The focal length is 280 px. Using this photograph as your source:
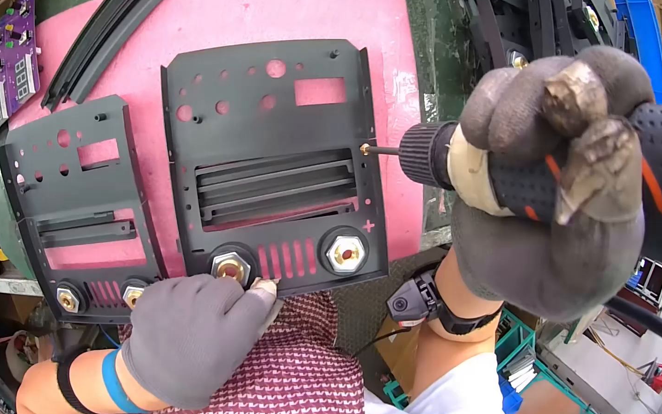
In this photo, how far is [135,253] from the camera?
0.656 ft

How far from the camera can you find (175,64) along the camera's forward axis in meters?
0.17

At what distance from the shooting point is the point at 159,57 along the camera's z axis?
6.37 inches

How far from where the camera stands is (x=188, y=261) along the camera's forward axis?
19.0 cm

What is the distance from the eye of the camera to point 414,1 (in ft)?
0.67

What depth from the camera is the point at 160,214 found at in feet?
0.66

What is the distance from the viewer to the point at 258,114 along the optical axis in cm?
19.6

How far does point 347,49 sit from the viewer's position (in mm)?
198
